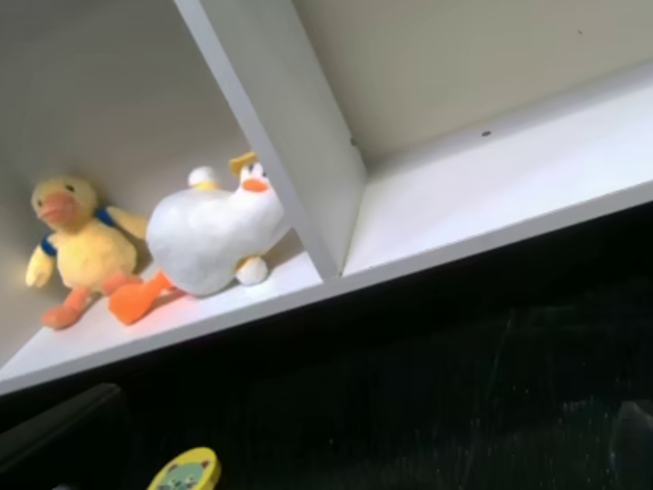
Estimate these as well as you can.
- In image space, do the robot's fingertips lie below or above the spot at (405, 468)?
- Above
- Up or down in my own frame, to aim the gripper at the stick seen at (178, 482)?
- Down
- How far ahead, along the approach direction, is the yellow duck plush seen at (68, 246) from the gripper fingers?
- 32.0 cm
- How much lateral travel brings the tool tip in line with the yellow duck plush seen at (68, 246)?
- Left by 27.9 cm
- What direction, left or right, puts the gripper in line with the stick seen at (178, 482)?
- Left
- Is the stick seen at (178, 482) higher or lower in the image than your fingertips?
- Lower
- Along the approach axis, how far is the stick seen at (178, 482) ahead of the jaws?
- 14.7 cm
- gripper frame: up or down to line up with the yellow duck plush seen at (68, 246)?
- Down
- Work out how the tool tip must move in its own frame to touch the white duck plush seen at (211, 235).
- Left by 11.8 cm / down by 9.1 cm / forward by 23.7 cm
